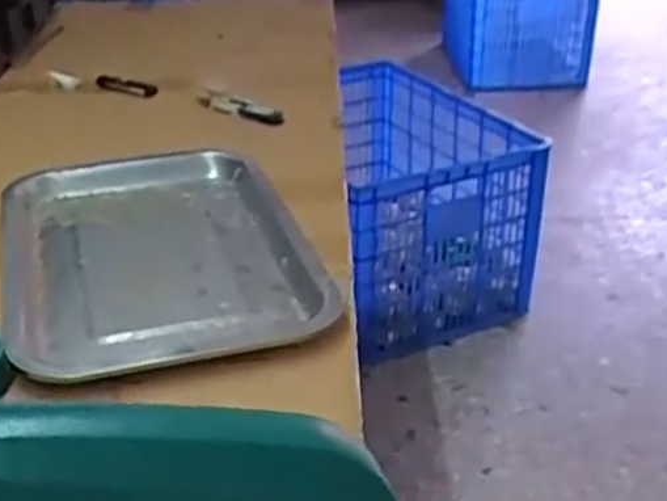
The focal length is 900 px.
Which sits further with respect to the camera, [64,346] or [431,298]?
[431,298]

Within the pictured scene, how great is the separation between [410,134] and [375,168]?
0.719 feet

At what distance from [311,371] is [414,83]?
2.049 metres

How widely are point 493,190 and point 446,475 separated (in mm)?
674

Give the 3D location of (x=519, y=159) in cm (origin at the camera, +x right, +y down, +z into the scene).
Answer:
(40.6, -19.9, 199.3)

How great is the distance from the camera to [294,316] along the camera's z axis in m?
0.602

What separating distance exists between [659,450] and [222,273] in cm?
138.1

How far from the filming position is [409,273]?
204.5 cm

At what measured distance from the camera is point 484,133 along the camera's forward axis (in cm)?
232.7

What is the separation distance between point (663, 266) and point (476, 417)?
0.962m

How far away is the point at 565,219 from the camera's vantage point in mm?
2609

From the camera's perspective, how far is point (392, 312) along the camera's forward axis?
6.551 feet

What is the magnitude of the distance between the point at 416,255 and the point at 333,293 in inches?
57.11

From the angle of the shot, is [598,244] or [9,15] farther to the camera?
[598,244]

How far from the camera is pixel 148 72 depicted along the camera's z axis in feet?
4.612

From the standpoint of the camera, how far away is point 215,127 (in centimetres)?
99.7

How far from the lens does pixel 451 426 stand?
1847mm

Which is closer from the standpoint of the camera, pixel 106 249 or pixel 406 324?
pixel 106 249

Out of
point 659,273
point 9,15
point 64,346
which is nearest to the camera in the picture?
point 64,346

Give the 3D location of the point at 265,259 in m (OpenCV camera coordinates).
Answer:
(-0.050, 0.006, 0.668)

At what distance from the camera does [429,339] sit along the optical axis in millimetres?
2086

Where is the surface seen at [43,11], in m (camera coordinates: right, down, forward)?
(-0.409, -0.338, 1.263)

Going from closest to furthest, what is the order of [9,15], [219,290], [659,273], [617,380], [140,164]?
[219,290] < [140,164] < [9,15] < [617,380] < [659,273]
